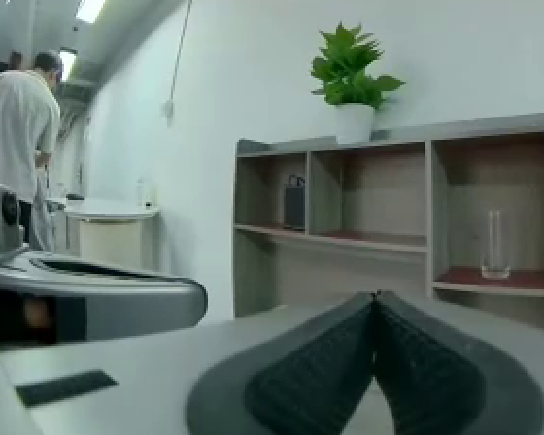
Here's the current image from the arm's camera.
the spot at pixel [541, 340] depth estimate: 5.4 cm
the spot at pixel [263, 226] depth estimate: 91.3 cm
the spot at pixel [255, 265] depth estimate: 99.3 cm
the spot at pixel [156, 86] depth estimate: 198.6 cm
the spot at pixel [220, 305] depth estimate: 131.5 cm
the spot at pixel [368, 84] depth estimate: 59.8 cm
